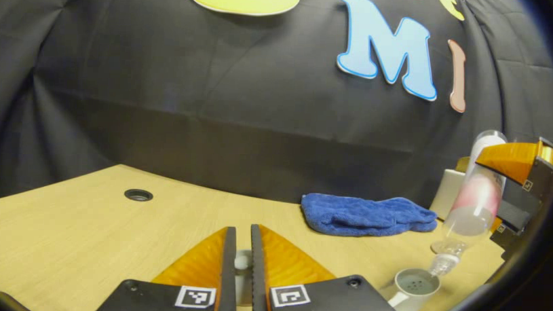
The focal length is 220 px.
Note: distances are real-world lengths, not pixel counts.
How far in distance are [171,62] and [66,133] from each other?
0.41 m

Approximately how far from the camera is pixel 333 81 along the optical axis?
49.2 cm

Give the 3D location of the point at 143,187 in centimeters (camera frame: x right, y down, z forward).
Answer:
(-27.7, 8.6, 39.3)

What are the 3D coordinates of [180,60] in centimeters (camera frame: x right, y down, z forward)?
(-22.0, -25.3, 42.8)

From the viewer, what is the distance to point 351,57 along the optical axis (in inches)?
19.10

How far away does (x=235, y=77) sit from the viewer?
0.46 m

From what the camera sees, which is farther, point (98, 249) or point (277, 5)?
point (277, 5)

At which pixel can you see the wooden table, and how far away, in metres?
(76, 229), 0.177 metres

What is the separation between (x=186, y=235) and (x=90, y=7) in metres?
0.80

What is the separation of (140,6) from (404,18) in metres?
0.82

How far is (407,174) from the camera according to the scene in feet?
1.91

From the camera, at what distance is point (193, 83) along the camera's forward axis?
1.461ft

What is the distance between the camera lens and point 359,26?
1.553 feet

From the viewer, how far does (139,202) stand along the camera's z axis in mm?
330

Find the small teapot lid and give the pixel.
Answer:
[243, 261]

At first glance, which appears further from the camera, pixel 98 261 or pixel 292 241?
pixel 292 241

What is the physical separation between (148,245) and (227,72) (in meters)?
0.43

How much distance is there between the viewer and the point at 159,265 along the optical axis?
0.19 m
